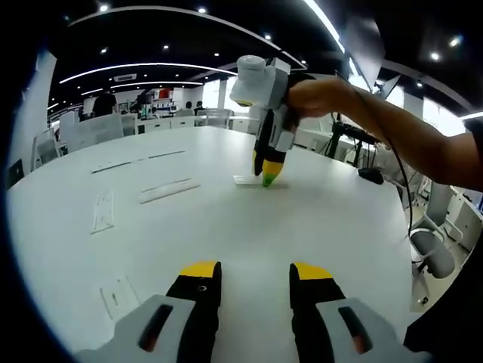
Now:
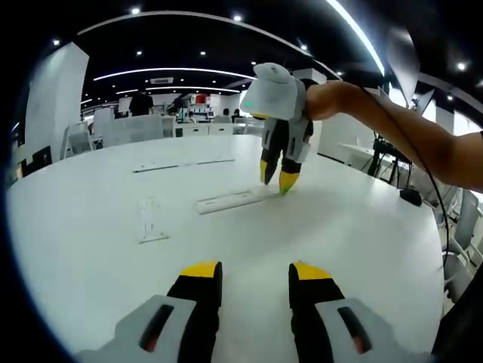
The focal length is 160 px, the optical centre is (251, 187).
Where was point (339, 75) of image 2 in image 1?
[303, 63]
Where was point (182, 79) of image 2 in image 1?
[145, 75]
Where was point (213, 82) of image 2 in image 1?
[177, 75]
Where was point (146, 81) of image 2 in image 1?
[110, 79]
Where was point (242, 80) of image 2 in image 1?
[205, 72]
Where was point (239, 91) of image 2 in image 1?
[202, 84]
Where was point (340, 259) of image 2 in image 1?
[273, 238]
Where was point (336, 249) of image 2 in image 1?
[269, 229]
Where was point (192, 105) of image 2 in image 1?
[156, 100]
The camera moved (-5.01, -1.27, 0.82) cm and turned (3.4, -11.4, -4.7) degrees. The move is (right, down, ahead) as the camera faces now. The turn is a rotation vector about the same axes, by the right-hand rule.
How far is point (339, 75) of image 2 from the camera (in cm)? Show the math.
Same point in image 1: (303, 63)
Lens distortion: too large to triangulate
Depth: about 328.4 cm
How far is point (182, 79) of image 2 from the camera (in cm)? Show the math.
Same point in image 1: (145, 75)
Lens distortion: too large to triangulate
Depth: about 483.1 cm
